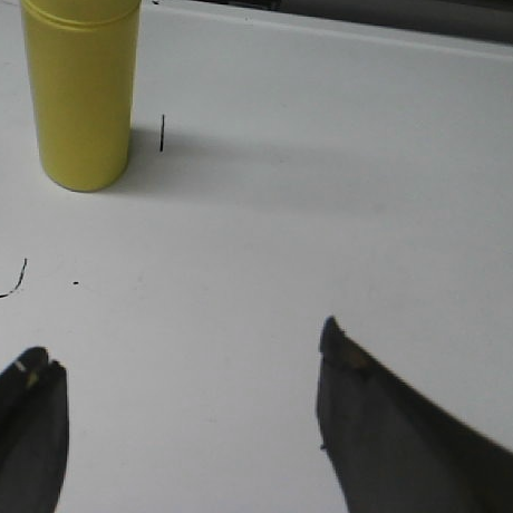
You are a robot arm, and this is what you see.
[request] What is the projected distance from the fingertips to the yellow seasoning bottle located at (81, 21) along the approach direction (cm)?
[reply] Something like 19 cm.
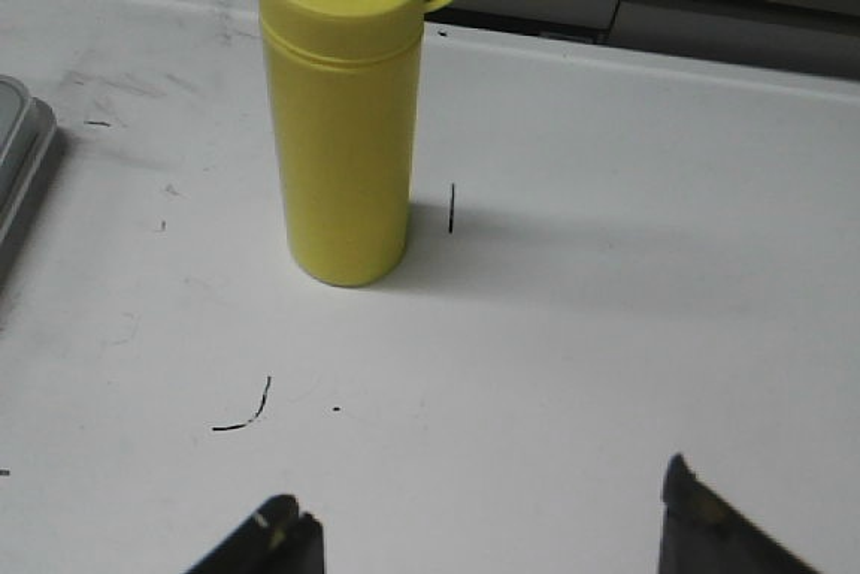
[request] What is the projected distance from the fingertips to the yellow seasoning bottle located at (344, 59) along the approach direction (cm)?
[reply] Something like 19 cm.
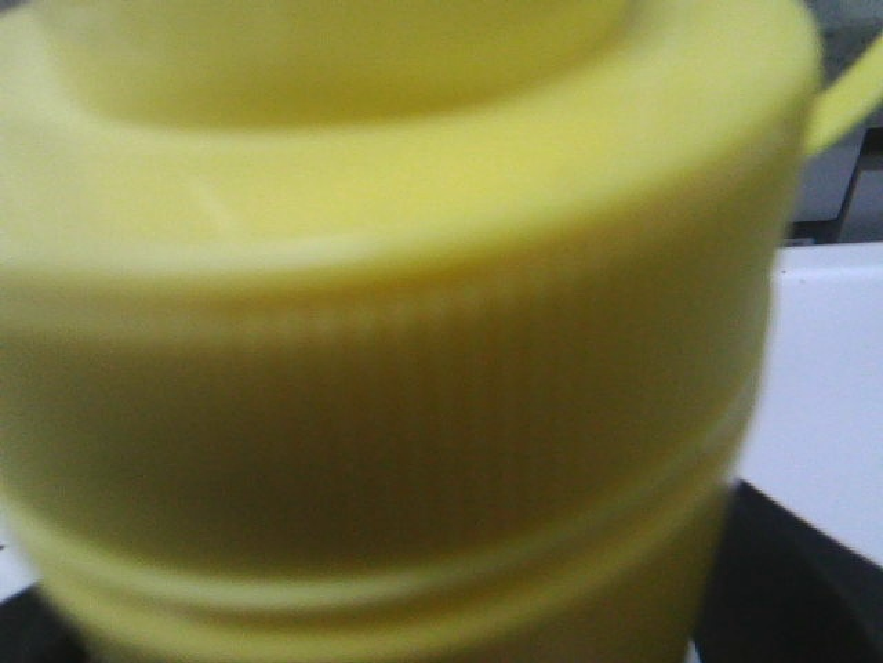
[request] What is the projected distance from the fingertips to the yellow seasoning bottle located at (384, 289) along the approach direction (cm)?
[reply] Something like 7 cm.
